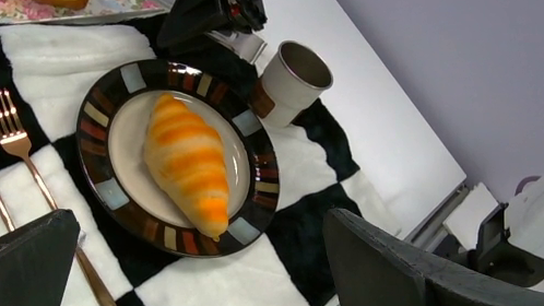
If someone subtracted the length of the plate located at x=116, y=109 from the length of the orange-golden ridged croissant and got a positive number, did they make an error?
Yes.

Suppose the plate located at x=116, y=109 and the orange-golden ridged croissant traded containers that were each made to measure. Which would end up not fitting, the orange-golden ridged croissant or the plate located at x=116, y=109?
The plate.

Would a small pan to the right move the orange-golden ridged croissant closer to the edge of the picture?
Yes.

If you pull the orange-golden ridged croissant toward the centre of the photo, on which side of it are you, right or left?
Right.

